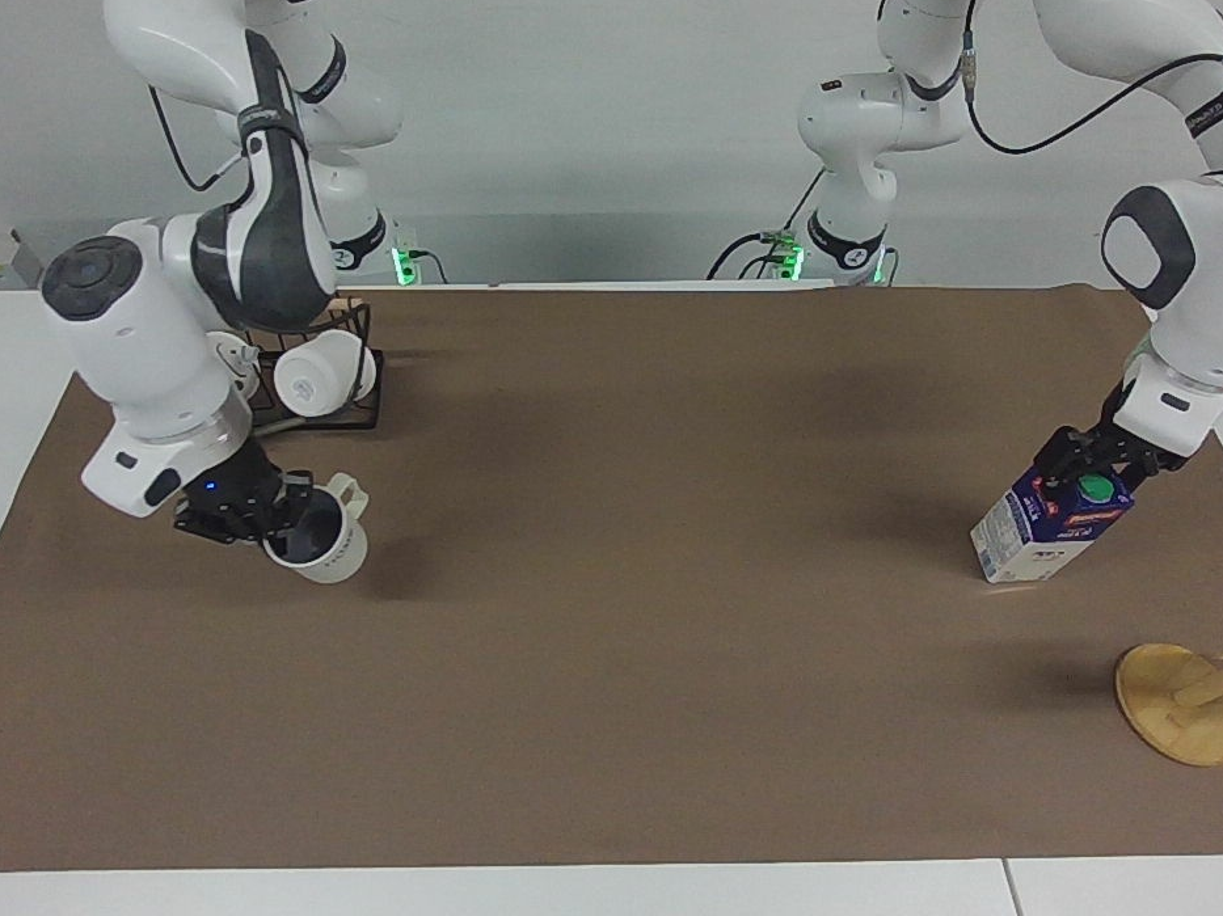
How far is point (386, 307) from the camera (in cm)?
121.3
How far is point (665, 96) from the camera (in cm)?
167.3
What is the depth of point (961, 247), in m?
2.032
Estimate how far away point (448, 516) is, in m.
1.005
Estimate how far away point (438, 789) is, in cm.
82.0
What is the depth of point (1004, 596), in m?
0.950
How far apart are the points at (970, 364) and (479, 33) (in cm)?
109.3
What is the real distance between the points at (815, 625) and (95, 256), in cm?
78.0
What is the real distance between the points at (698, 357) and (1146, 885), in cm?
78.2
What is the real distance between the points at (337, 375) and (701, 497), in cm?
47.1
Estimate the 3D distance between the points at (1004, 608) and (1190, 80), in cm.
56.8
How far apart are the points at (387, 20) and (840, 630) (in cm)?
135.0
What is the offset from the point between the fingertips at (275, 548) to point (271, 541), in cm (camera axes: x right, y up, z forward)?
0.7, 1.0, -2.8
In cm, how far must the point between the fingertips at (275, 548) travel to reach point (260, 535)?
3.9
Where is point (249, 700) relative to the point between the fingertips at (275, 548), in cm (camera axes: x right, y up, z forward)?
-4.7, -17.0, 4.7
